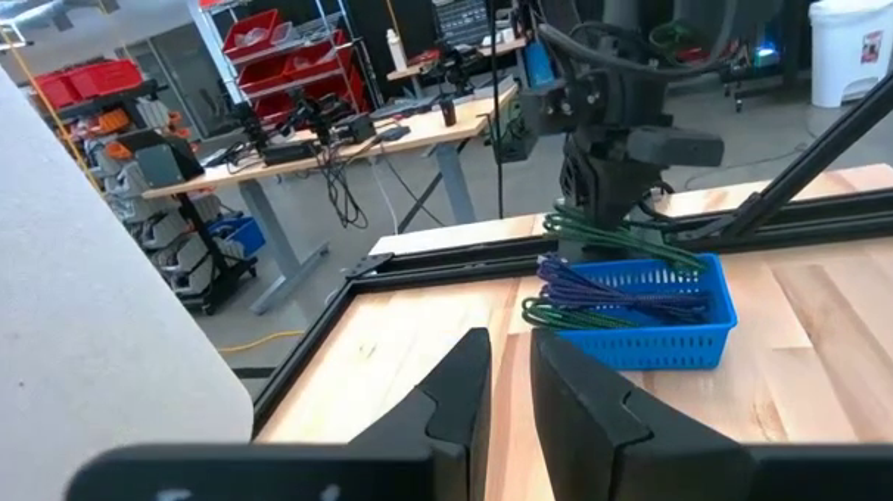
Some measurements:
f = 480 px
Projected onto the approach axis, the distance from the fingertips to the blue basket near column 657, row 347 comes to 0.26 metres.
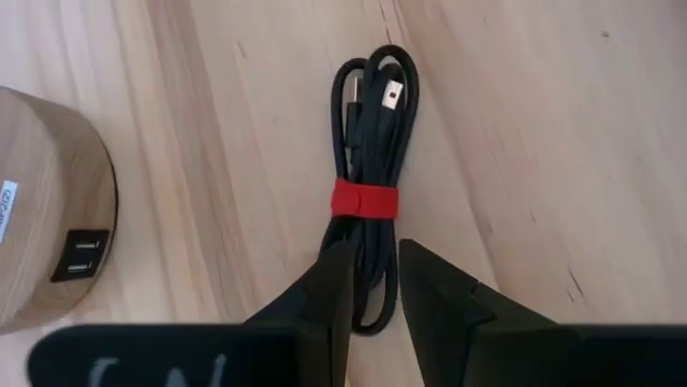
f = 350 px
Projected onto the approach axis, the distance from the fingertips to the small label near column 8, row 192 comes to 0.07 metres.
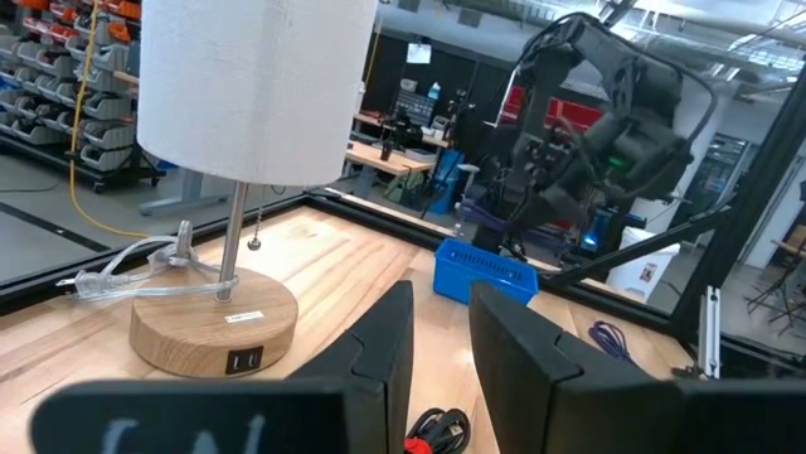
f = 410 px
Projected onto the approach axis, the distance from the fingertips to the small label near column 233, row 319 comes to 0.21 metres.
